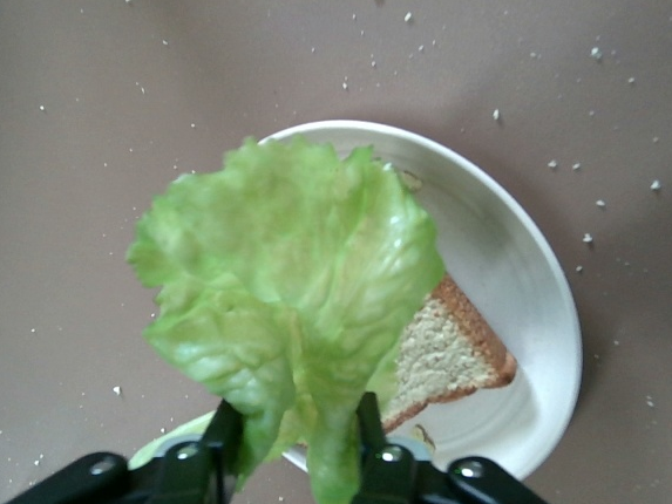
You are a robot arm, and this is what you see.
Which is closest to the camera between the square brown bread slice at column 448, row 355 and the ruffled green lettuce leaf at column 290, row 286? the ruffled green lettuce leaf
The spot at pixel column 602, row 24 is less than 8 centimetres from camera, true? no
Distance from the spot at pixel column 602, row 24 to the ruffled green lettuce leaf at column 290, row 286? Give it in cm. about 14.3 centimetres
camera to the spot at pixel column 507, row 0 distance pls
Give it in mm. about 170 millimetres
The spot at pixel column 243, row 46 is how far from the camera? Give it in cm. about 22.6 centimetres
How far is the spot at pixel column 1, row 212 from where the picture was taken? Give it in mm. about 377 millimetres
